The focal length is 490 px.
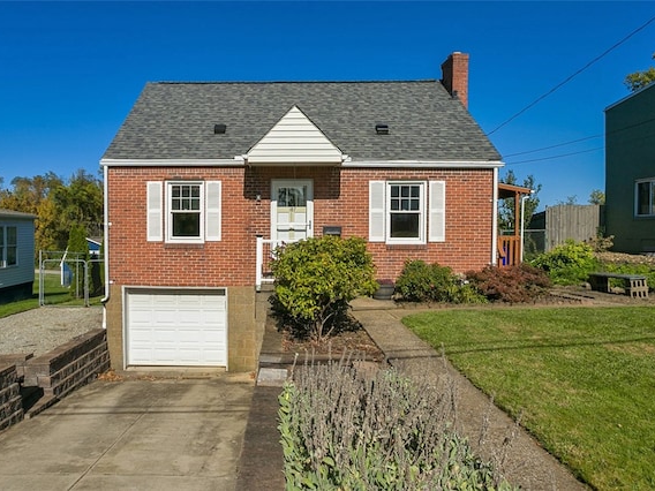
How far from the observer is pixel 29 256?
73.2 ft

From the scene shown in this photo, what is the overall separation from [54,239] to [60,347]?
1190 inches

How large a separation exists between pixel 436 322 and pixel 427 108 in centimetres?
820

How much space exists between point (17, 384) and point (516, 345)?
24.5 feet

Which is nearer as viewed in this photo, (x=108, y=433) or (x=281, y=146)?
(x=108, y=433)

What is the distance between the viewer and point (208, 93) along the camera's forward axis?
15.9m

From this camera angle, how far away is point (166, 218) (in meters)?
13.0

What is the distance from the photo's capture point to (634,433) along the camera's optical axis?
14.5 ft

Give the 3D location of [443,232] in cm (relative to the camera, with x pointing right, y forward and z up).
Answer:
(309, 1303, 36)

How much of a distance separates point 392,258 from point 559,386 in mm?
7453

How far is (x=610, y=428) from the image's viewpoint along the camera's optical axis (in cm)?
454

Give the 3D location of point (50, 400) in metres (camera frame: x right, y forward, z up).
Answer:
(-4.66, 8.09, -2.61)

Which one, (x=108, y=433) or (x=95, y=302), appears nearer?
(x=108, y=433)

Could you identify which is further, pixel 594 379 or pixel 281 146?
pixel 281 146

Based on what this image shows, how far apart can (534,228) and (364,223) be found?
1329 cm

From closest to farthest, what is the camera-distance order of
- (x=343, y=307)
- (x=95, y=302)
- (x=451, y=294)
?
1. (x=343, y=307)
2. (x=451, y=294)
3. (x=95, y=302)

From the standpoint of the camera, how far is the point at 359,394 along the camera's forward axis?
368 centimetres

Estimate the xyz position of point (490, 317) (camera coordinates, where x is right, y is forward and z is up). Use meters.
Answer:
(3.22, 9.66, -1.42)

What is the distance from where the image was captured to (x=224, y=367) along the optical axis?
1284 centimetres

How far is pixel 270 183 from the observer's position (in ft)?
42.4

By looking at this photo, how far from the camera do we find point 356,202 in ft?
42.5

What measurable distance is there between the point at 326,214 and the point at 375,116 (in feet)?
12.6

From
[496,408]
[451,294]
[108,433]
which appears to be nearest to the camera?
[496,408]
